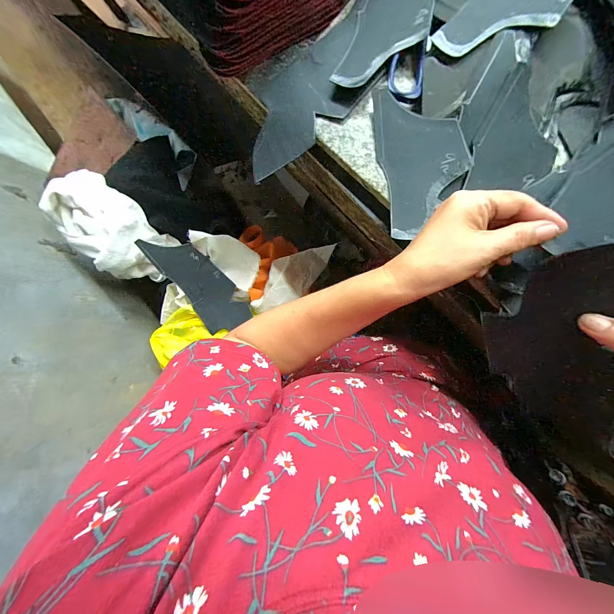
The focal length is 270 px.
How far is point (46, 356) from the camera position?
418 millimetres

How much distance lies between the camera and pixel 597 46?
26.1 centimetres

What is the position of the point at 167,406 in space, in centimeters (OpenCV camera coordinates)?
(-9.9, 7.0, 19.2)

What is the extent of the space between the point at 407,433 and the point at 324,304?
137mm

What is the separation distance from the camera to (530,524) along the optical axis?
0.208 m

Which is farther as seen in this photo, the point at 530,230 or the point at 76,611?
the point at 530,230

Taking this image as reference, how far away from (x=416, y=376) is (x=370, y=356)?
0.211 feet

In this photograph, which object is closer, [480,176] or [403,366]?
[480,176]

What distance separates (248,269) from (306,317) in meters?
0.298

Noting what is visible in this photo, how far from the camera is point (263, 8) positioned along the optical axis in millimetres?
309

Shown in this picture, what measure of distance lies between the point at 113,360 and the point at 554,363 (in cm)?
69.1

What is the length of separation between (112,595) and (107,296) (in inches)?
24.23

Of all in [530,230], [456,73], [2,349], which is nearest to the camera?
[530,230]

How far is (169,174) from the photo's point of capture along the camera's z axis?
57.4 centimetres

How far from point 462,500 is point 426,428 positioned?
57mm

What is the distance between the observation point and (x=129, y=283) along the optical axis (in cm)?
72.5

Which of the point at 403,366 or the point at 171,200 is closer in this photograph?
the point at 403,366

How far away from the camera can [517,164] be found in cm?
27.1

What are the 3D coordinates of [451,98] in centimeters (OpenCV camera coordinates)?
(14.3, -20.6, 26.8)

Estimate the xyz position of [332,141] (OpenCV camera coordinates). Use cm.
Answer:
(2.9, -18.8, 30.9)

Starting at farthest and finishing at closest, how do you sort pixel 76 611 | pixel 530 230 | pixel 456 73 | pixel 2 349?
pixel 2 349, pixel 456 73, pixel 530 230, pixel 76 611

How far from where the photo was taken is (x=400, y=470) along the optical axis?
198 millimetres

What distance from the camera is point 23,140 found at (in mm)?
757
